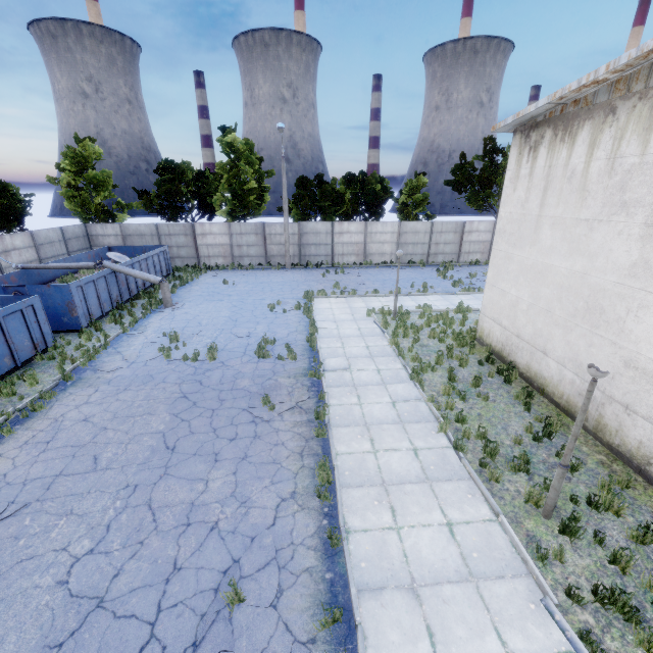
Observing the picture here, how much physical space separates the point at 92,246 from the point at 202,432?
2614cm

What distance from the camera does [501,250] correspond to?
39.9ft

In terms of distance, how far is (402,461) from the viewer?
307 inches

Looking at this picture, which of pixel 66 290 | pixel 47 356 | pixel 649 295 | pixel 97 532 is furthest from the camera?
pixel 66 290

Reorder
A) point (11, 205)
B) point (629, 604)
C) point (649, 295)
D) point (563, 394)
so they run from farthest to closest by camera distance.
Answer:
point (11, 205)
point (563, 394)
point (649, 295)
point (629, 604)

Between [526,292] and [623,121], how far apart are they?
4.91 metres

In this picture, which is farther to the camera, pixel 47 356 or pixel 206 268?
pixel 206 268

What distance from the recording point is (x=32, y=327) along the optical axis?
12344 mm

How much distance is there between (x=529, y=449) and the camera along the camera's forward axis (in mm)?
8156

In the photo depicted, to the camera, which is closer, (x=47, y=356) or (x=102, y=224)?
(x=47, y=356)

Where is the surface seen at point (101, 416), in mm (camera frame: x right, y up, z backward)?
(-6455, -2591, -9367)

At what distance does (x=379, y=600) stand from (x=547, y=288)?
370 inches

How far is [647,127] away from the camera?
22.9ft

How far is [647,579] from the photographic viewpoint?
541 centimetres

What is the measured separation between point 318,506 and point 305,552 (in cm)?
95

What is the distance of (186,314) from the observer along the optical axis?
17297 millimetres

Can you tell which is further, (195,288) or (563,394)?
(195,288)

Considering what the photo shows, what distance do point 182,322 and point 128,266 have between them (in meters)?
6.33

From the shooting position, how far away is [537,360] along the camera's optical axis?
10.5 metres

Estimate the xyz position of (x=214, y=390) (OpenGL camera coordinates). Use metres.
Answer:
(-3.64, -2.08, -10.63)

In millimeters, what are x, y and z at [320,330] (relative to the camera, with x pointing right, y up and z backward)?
(-264, -168, -15336)

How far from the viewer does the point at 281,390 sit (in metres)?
10.6

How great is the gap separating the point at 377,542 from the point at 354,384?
5378mm
